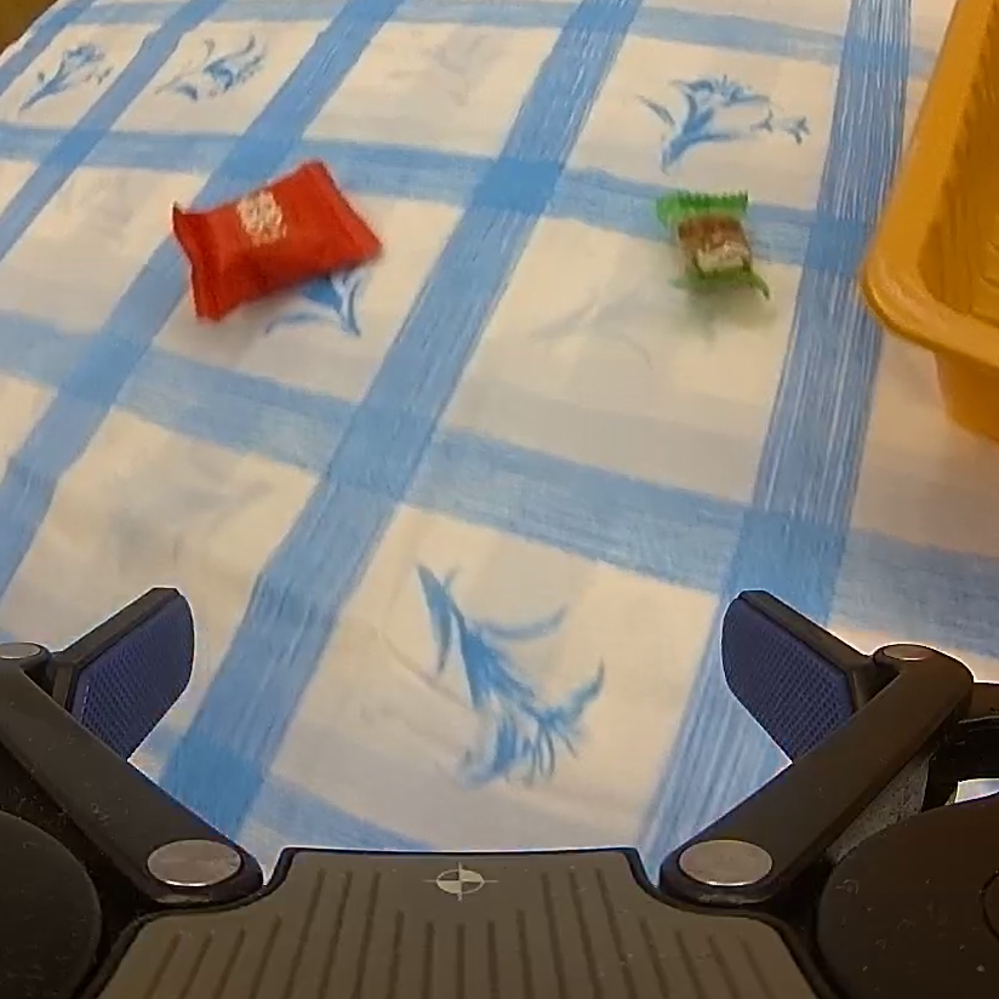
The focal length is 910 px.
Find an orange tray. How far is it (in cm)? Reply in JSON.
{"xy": [976, 232], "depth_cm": 24.1}
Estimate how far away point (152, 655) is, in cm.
11.0
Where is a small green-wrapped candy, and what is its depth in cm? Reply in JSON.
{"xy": [706, 226], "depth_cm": 27.7}
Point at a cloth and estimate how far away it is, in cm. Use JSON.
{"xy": [457, 500], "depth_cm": 25.6}
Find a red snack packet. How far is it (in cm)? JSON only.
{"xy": [289, 232], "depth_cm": 30.6}
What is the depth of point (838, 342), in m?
0.26
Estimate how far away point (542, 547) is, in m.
0.24
